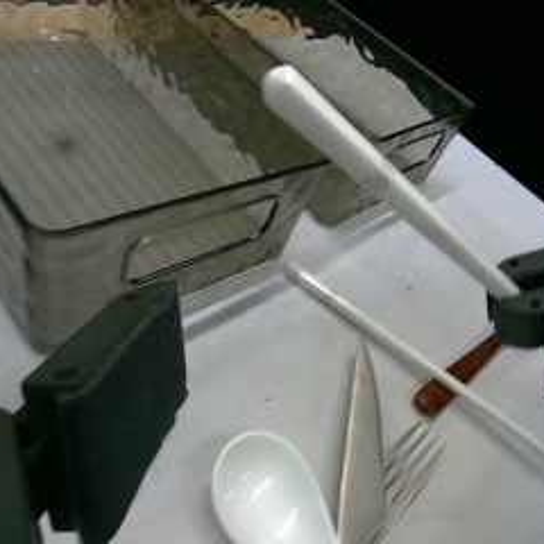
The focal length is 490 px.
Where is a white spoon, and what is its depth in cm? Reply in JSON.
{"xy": [266, 493], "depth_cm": 19.7}
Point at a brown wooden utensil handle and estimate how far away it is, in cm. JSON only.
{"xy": [434, 397], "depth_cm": 27.1}
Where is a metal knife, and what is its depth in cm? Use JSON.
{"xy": [363, 474], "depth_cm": 22.1}
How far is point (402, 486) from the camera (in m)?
0.237
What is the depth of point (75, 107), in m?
0.321
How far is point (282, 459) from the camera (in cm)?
20.7
